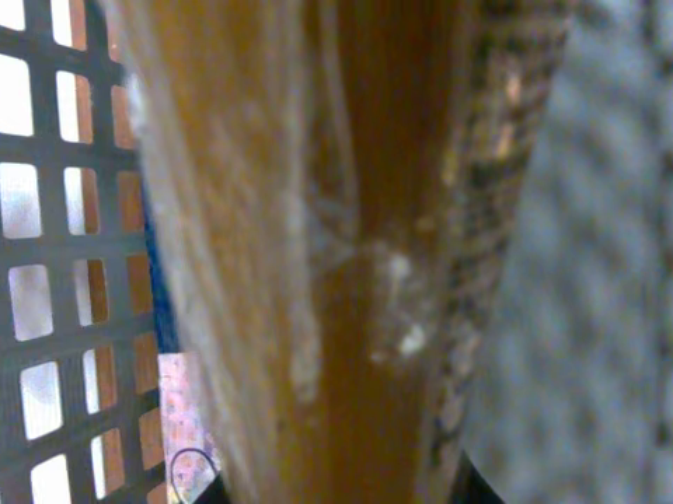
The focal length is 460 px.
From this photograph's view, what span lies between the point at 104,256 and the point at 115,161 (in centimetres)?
4.0

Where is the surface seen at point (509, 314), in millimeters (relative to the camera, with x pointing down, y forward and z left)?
(26, 189, -73)

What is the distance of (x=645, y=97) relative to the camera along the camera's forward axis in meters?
0.168

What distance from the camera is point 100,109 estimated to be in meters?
0.186

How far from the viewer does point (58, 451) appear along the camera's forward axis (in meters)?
0.176

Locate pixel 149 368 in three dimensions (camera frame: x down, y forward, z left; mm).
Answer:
(52, 204, 82)

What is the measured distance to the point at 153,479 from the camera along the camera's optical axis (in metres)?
0.203

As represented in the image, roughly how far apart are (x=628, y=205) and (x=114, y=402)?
225 mm

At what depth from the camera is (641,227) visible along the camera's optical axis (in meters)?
0.172

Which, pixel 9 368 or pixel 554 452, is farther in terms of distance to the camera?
pixel 554 452

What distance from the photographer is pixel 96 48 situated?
18.3 centimetres

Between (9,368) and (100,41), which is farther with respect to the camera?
(100,41)

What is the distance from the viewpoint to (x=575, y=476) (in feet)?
0.616

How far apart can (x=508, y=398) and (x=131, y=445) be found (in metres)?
0.164

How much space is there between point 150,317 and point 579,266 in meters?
0.184

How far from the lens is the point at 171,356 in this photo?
19.8 centimetres

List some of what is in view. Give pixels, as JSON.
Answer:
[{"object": "bag", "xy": [372, 252]}]
